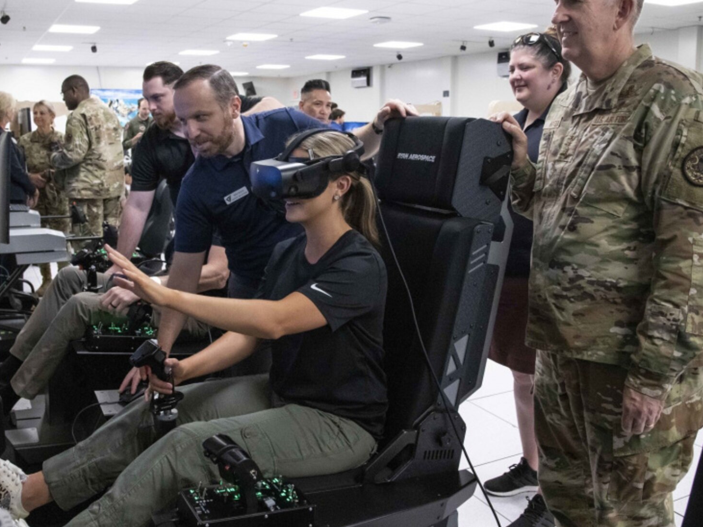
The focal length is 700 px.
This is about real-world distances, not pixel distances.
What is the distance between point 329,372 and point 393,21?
8.63m

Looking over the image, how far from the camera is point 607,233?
1.51 m

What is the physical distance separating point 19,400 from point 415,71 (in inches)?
505

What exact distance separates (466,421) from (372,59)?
12.5m

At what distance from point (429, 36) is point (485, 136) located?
1002cm

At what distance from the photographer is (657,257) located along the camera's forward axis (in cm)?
141

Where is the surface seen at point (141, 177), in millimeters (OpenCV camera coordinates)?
(-939, -386, 3064)

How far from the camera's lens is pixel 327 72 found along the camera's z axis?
17320mm

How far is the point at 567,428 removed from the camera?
1.66 m

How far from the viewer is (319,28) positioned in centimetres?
1004

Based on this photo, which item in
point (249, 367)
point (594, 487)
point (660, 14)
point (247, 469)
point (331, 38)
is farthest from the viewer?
point (331, 38)

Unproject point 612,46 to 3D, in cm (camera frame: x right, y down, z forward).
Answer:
(56, -47, 151)

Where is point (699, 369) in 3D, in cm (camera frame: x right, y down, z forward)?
(75, 23, 153)

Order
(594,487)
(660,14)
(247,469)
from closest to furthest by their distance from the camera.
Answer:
(247,469)
(594,487)
(660,14)

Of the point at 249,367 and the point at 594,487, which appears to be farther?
the point at 249,367

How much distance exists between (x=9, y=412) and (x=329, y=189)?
196 cm

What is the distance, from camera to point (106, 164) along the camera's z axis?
5356 mm

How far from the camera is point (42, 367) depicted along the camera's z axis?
102 inches

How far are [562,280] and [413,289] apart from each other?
0.35 meters

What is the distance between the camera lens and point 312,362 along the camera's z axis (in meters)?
1.63

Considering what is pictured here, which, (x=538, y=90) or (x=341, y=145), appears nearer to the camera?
(x=341, y=145)

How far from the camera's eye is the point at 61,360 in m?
2.63

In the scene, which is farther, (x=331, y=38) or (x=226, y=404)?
(x=331, y=38)
